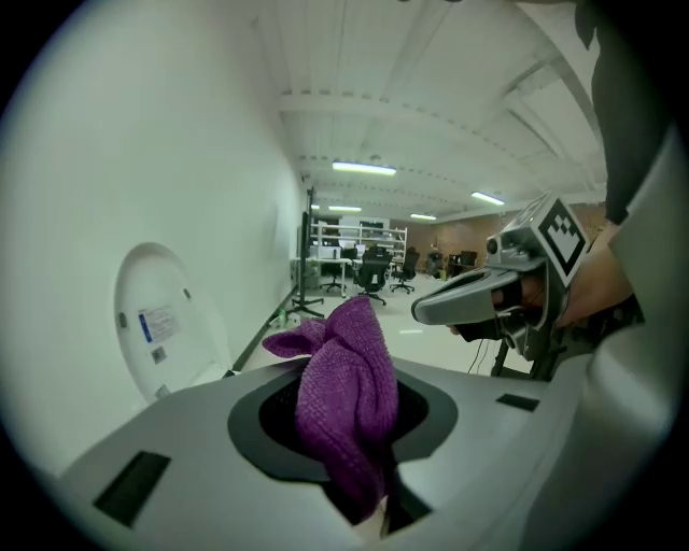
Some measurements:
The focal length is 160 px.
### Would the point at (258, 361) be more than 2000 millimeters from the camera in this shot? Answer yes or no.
No

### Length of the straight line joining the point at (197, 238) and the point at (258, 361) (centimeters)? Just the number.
114.7

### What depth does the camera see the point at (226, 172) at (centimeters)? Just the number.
84.1

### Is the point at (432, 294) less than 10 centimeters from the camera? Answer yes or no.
No

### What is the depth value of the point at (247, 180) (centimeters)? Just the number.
114.8

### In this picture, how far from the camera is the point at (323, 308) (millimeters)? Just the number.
2775

